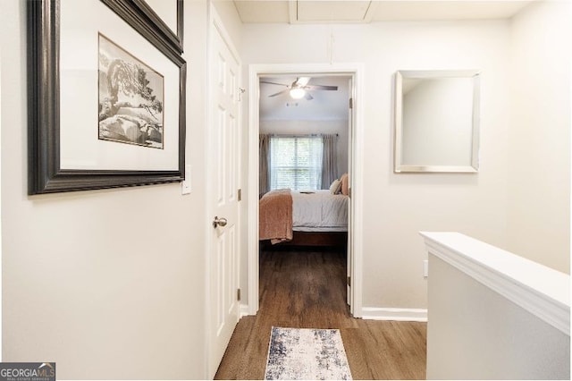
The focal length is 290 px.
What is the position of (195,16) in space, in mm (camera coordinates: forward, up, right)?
(1392, 834, -435)

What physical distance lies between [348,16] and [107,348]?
252 cm

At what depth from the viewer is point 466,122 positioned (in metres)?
2.36

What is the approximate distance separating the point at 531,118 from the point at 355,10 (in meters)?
1.51

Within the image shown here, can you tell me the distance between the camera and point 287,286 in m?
3.06

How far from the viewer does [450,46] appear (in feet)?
7.71

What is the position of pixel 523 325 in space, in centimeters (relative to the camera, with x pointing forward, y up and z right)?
(79, -36, 64)

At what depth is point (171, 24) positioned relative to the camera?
113 centimetres

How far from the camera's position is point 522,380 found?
0.78m

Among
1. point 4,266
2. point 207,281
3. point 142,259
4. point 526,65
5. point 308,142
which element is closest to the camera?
point 4,266

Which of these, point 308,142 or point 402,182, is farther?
point 308,142

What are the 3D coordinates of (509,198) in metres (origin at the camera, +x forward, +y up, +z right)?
(2.34, -0.07, 1.80)

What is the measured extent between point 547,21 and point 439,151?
105 cm

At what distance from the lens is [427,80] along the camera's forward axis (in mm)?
2355

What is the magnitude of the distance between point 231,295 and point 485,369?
163 centimetres

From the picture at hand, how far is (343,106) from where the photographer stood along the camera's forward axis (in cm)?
659

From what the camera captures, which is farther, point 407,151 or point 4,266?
point 407,151

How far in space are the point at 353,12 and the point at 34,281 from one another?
2465mm

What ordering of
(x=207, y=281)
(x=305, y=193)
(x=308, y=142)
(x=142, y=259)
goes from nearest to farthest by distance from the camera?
(x=142, y=259)
(x=207, y=281)
(x=305, y=193)
(x=308, y=142)

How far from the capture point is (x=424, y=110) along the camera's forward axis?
7.79 ft

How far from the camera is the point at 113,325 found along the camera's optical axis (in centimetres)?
82

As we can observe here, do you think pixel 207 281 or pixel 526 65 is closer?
pixel 207 281

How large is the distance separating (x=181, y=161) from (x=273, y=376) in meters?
1.36
